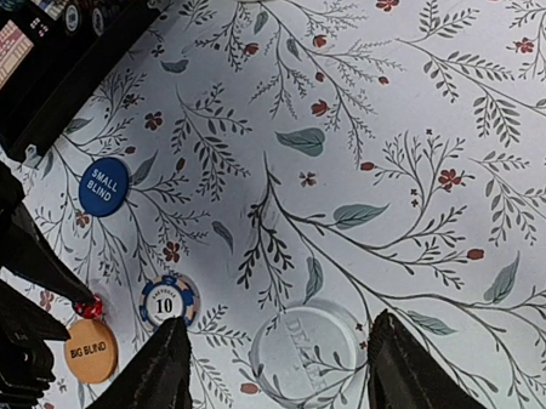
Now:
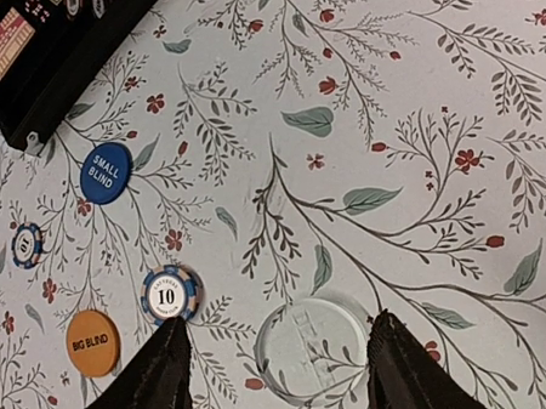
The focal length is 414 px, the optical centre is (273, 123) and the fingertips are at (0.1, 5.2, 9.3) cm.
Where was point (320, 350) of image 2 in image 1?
[312, 355]
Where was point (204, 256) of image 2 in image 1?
[201, 267]
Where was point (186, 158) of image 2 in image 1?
[183, 174]
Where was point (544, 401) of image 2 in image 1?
[523, 402]
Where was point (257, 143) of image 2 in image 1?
[252, 161]
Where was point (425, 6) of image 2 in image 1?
[412, 34]
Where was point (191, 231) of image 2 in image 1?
[188, 243]
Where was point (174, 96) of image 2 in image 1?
[171, 114]
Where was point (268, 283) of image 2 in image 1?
[263, 293]
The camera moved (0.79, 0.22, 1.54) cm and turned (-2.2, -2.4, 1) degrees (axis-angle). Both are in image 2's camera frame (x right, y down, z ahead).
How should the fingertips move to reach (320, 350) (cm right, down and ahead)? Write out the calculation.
Match in image 1: (312, 355)
Lens distortion: too large to triangulate
Depth by eye ~ 19.6 cm
Right of the camera ~ 2.5 cm
Down from the camera ~ 12.0 cm
Offset = (right, down, depth) - fingertips = (2.5, 12.0, 19.6) - (0.1, 5.2, 9.3) = (2.4, 6.8, 10.3) cm
If I closed now, would that point be between the fingertips? no
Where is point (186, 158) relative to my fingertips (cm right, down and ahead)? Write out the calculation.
Match in image 1: (183, 174)
Lens distortion: small
With the camera's turn undone = (183, 174) rotated by (2.2, 2.4, -1) degrees = (202, 159)
Disparity in x = 202 - 186 = 16 px
Pixels from centre = 202 - 273 = -71 px
Depth = (focal length * move right - pixels from centre * move ahead) / disparity = (414 * 0.79 - (-71) * 1.54) / 16 = (327.06 - (-109.34)) / 16 = 436.4 / 16 = 27.3 cm
Right of the camera = (x - centre x) * depth / focal length = (186 - 273) * 27.3 / 414 = -5.7 cm
Down from the camera = (y - centre y) * depth / focal length = (158 - 123) * 27.3 / 414 = 2.3 cm
Offset = (right, down, depth) - fingertips = (-5.7, 2.3, 27.3) - (0.1, 5.2, 9.3) = (-5.8, -2.9, 18.0) cm
If I closed now, would that point be between the fingertips? no
